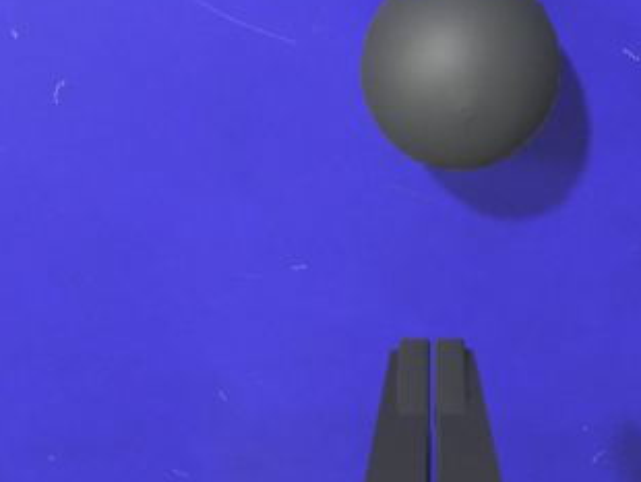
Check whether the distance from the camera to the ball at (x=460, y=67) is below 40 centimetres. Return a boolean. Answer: True
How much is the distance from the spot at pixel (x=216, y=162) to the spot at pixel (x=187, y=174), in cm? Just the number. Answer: 1.4
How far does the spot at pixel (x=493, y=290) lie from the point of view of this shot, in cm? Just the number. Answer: 33.9
